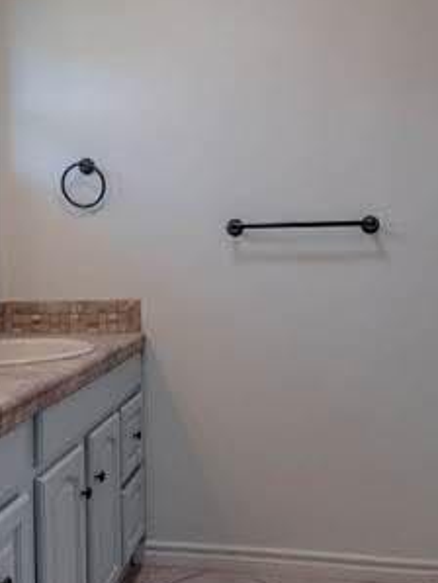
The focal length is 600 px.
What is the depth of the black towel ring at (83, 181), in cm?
207.8
